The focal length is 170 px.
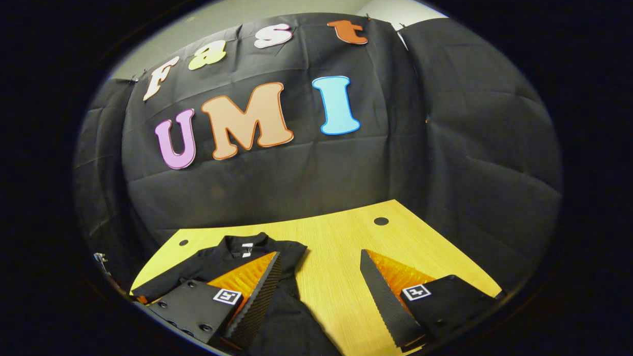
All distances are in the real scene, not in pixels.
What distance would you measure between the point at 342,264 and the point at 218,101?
0.807 meters

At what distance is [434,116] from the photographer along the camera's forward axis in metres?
0.693

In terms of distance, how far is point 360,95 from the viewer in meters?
0.650

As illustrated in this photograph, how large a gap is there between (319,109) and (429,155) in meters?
0.646

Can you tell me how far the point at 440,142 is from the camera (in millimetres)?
711

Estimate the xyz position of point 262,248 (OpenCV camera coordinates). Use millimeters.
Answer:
(-155, 227, 429)

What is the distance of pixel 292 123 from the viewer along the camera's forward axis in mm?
644

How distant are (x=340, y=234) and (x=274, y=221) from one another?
0.337 m

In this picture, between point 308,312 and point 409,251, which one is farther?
point 409,251

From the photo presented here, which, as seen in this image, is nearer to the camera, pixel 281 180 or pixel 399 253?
pixel 399 253

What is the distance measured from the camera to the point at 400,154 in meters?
0.735

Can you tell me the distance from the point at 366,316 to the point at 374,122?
0.762 metres

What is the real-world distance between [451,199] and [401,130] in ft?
1.638

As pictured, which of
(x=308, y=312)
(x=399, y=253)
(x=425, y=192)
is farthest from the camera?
(x=425, y=192)

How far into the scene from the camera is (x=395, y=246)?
413 mm

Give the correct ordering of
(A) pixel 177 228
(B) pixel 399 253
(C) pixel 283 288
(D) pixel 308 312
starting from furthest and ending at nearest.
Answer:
1. (A) pixel 177 228
2. (B) pixel 399 253
3. (C) pixel 283 288
4. (D) pixel 308 312

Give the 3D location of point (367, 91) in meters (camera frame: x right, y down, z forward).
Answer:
(0.225, -0.447, 0.647)

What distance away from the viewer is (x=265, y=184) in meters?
0.686

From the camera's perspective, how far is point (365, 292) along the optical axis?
0.876 feet

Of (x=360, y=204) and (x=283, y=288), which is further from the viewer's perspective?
(x=360, y=204)

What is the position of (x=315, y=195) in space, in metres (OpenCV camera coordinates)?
(-0.001, 0.082, 0.718)

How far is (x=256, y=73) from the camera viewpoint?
565 mm

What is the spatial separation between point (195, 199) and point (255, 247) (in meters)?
0.482
